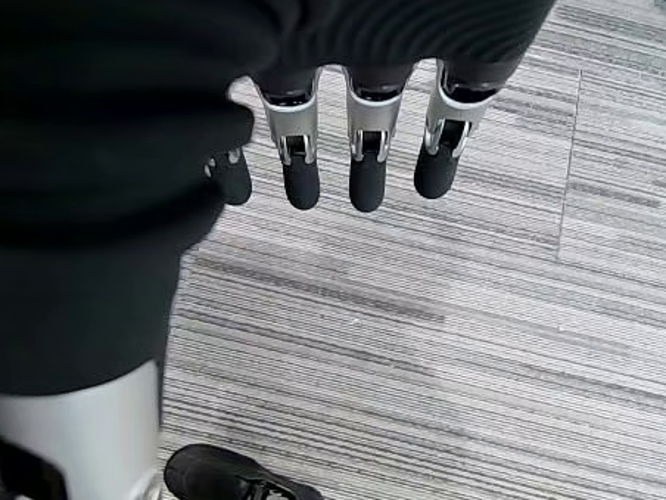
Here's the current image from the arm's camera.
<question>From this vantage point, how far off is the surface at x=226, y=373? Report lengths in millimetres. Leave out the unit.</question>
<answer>524</answer>
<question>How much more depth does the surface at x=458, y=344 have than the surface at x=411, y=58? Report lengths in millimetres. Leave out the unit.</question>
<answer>477</answer>
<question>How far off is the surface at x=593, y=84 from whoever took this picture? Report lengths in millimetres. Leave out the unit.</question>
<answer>697</answer>
